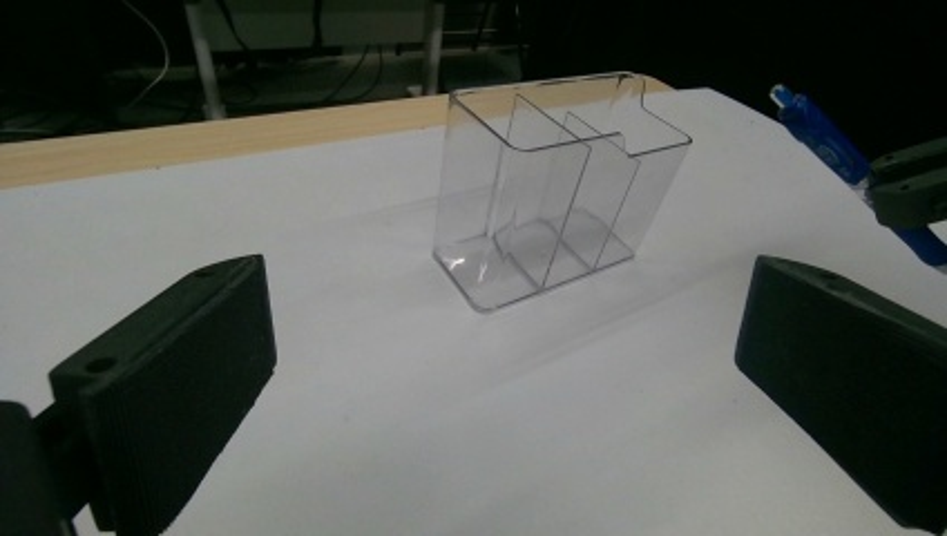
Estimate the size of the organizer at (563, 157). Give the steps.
Real size: about 13.3 cm
Opposite edges: (439, 205), (672, 177)
Size in the image = sqrt((672 - 439)^2 + (205 - 177)^2) = 235 px
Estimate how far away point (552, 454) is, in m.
0.211
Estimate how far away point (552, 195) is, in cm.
22.8
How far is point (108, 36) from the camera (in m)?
1.352
